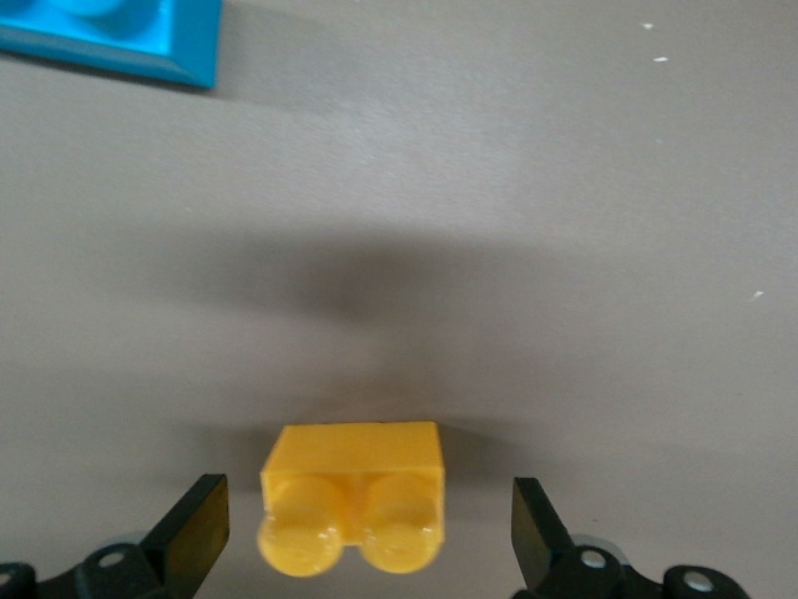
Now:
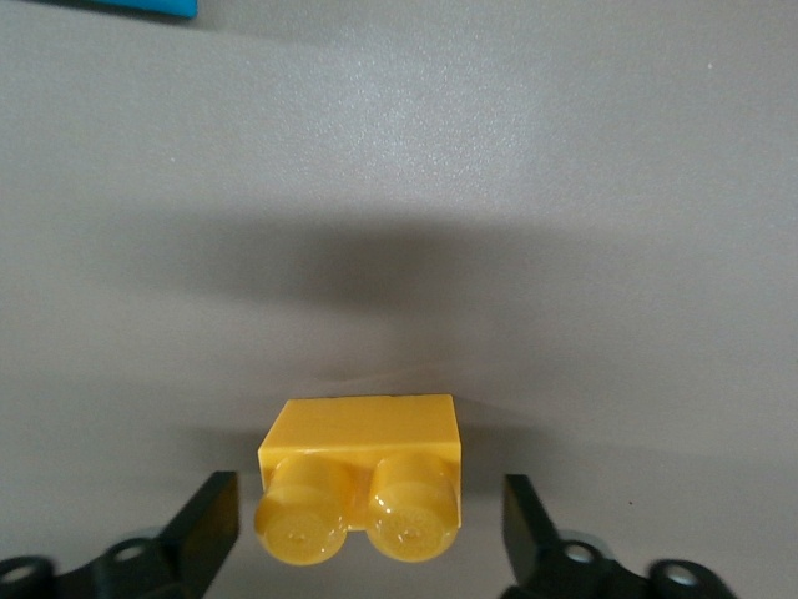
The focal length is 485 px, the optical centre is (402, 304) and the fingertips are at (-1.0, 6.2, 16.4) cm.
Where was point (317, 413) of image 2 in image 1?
[313, 439]
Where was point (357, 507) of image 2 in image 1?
[350, 524]
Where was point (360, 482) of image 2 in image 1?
[353, 501]
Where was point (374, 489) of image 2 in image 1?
[366, 508]
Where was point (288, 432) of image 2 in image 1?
[287, 457]
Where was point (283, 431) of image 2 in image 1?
[283, 456]
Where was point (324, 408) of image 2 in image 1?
[320, 434]
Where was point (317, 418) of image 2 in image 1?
[313, 444]
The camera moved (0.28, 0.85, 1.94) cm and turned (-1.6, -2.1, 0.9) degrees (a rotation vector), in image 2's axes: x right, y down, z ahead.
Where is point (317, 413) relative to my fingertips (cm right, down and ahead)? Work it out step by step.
In image 1: (313, 439)
Lens distortion: small
With the camera's turn undone = (313, 439) rotated by (1.6, 2.1, -0.9) degrees = (334, 425)
Parallax in x = 334 - 317 = 17 px
Pixels from centre = 334 - 402 = -68 px
Depth = (focal length * move right - pixels from centre * move ahead) / parallax = (485 * 0.28 - (-68) * 1.94) / 17 = (135.8 - (-131.92)) / 17 = 267.72 / 17 = 15.7 cm
Right of the camera = (x - centre x) * depth / focal length = (317 - 402) * 15.7 / 485 = -2.8 cm
Down from the camera = (y - centre y) * depth / focal length = (413 - 304) * 15.7 / 485 = 3.5 cm
From the fingertips = (right, down, depth) - fingertips = (-2.8, 3.5, 15.7) - (-1.0, 6.2, 16.4) = (-1.8, -2.7, -0.7) cm
Is that point where the fingertips would close? no
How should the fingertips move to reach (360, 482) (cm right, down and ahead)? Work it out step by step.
In image 1: (353, 501)
Lens distortion: small
With the camera's turn undone = (353, 501) rotated by (1.6, 2.1, -0.9) degrees = (374, 485)
Parallax in x = 374 - 360 = 14 px
Pixels from centre = 374 - 402 = -28 px
Depth = (focal length * move right - pixels from centre * move ahead) / parallax = (485 * 0.28 - (-28) * 1.94) / 14 = (135.8 - (-54.32)) / 14 = 190.12 / 14 = 13.6 cm
Right of the camera = (x - centre x) * depth / focal length = (360 - 402) * 13.6 / 485 = -1.2 cm
Down from the camera = (y - centre y) * depth / focal length = (482 - 304) * 13.6 / 485 = 5.0 cm
From the fingertips = (right, down, depth) - fingertips = (-1.2, 5.0, 13.6) - (-1.0, 6.2, 16.4) = (-0.2, -1.2, -2.8) cm
Is that point where the fingertips would close? maybe
